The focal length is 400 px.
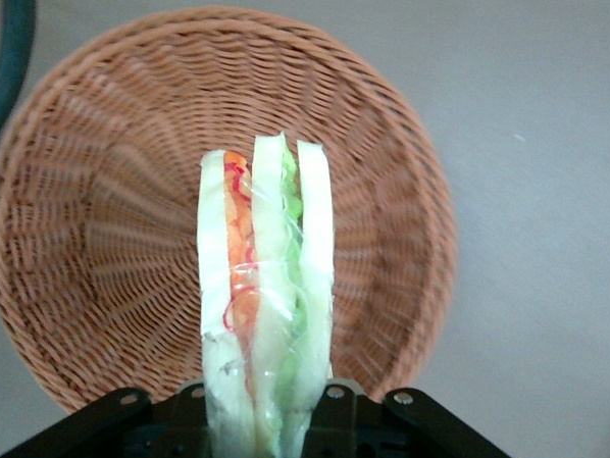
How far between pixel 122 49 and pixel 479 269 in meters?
0.281

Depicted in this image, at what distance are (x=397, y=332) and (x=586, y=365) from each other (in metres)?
0.167

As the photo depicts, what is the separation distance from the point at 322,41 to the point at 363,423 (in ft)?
0.659

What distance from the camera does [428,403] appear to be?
10.7cm

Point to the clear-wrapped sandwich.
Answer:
(266,291)

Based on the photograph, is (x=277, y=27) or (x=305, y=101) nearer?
(x=277, y=27)

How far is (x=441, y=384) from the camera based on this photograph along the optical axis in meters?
0.305

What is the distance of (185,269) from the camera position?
0.943ft

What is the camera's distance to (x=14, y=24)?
28.5 cm

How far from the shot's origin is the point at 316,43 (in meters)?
0.227

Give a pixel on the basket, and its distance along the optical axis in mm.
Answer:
(112, 240), 287 mm

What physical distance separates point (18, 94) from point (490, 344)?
1.307 feet

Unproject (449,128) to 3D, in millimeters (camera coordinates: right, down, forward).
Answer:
(103, -72, 283)

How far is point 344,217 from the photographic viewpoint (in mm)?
277

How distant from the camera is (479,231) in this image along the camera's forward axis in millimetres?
290

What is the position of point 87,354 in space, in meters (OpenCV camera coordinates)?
(-0.154, 0.089, 0.279)

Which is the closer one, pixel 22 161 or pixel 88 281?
pixel 22 161

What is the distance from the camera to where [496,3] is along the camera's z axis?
0.272 m

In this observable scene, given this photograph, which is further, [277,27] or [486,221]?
[486,221]
